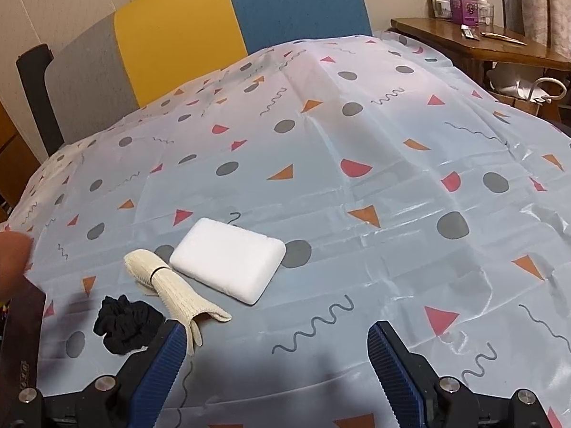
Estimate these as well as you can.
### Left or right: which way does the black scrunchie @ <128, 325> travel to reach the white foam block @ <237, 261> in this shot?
right

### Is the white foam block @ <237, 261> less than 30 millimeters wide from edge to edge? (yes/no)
no

